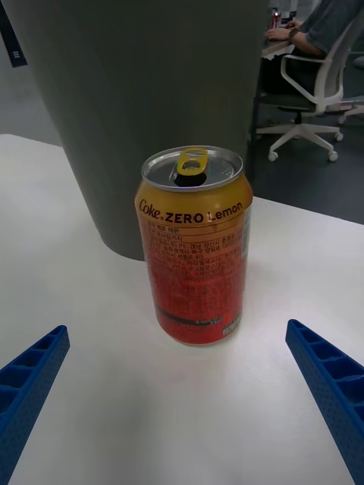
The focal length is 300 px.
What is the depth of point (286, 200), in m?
1.610
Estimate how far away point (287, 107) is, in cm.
186.1
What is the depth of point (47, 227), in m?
0.356
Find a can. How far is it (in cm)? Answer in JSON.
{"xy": [195, 220], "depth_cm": 14.6}
